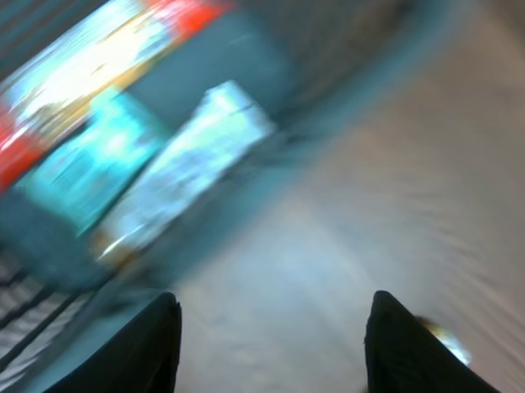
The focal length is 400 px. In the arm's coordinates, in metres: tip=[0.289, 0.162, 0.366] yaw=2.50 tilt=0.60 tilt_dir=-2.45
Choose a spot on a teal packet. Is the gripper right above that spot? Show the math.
Teal packet: pixel (84, 176)
Spot straight below the gripper: (214, 240)
Offset right in the image ≈ -0.135 m
Offset up in the image ≈ 0.066 m
Image right, in the arm's axes = (cos(yaw), sin(yaw)) = (cos(2.50), sin(2.50)) = (-0.801, 0.598)
Image up, in the arm's axes = (-sin(yaw), cos(yaw)) = (-0.598, -0.801)
Move = offset right * image right + offset up * image up = -0.135 * (-0.801, 0.598) + 0.066 * (-0.598, -0.801) = (0.069, -0.134) m
Target = tip + move = (0.289, 0.162) + (0.069, -0.134) = (0.358, 0.028) m
Distance to move = sqrt(0.069^2 + (-0.134)^2) = 0.151 m
Lined up (within 0.02 m)? 0.151 >= 0.02, so no
